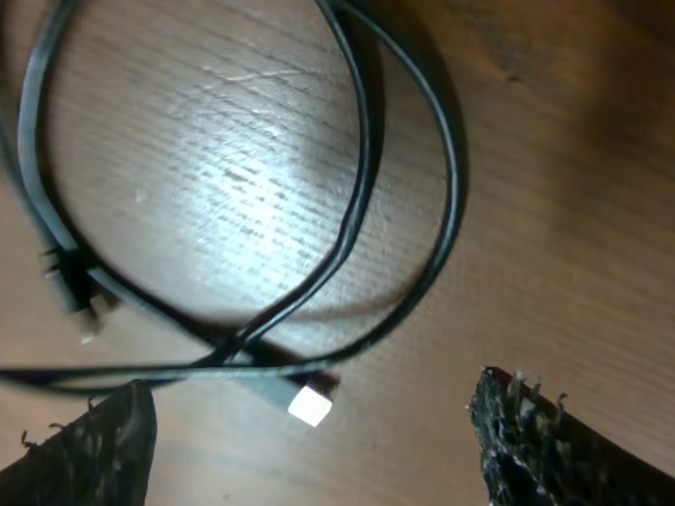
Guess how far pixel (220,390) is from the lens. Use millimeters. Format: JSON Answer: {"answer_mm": 188}
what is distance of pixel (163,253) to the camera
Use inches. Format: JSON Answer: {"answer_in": 6.1}
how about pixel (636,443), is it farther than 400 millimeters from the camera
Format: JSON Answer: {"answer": false}
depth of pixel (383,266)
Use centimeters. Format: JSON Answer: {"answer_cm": 14.3}
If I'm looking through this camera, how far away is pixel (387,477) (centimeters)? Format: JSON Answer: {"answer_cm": 19.8}
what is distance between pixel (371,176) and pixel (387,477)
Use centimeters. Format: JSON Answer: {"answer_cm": 13.7}
